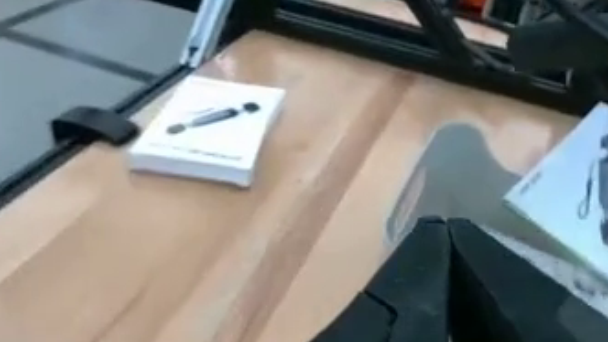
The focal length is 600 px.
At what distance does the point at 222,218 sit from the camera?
387 millimetres

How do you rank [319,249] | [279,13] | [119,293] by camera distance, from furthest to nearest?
1. [279,13]
2. [319,249]
3. [119,293]

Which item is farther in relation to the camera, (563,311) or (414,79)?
(414,79)

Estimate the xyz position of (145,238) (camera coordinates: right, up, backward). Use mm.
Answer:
(-92, -39, -370)

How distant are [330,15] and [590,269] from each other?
43.6cm

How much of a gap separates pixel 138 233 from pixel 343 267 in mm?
124

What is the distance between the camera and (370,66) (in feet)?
1.866

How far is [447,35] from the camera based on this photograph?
1.815 ft

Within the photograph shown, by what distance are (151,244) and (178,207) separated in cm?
3.6

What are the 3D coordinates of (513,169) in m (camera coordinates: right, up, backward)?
(0.165, 0.001, -0.451)

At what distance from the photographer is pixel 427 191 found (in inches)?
16.67

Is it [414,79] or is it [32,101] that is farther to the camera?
[32,101]

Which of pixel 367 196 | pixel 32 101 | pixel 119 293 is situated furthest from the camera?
pixel 32 101

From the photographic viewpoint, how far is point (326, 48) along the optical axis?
0.593 metres

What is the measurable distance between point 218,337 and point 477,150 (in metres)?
0.258

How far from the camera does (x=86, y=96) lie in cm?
195.3

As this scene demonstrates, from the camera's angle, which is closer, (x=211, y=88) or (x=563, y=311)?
(x=563, y=311)

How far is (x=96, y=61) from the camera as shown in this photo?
2.124 meters

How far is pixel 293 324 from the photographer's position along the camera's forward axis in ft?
1.067

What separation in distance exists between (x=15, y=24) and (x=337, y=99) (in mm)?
2125

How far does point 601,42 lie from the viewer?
236 millimetres

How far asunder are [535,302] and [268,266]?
0.296 metres

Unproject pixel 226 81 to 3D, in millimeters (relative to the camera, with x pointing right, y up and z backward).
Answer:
(-62, 75, -501)
